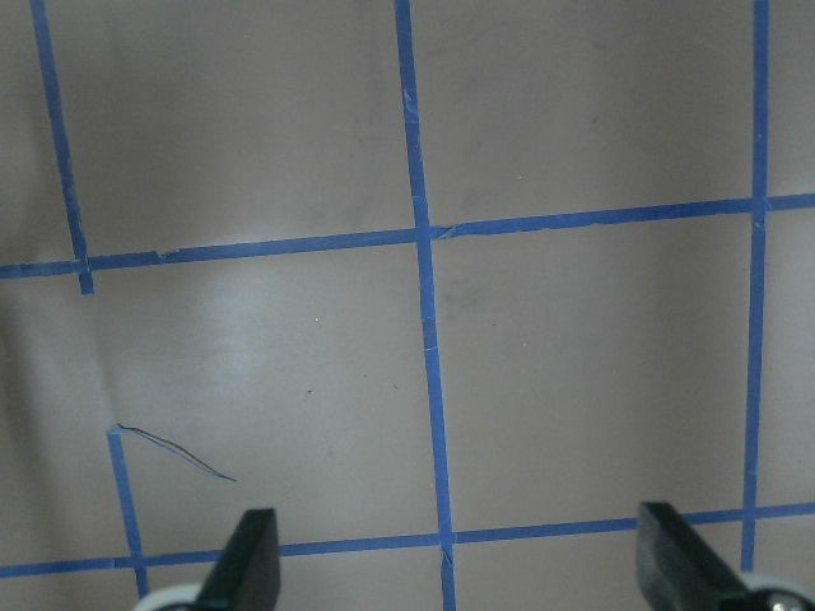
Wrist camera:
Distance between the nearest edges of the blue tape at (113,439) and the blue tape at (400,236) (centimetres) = 12.0
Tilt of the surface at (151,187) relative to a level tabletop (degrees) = 0
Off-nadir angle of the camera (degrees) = 11
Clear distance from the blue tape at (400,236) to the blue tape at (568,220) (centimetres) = 1.5
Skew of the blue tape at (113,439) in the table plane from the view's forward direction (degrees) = 6
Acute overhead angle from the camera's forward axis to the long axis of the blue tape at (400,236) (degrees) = 84
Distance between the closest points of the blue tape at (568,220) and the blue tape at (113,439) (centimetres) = 27.9
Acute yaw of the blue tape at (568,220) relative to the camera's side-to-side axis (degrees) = 5
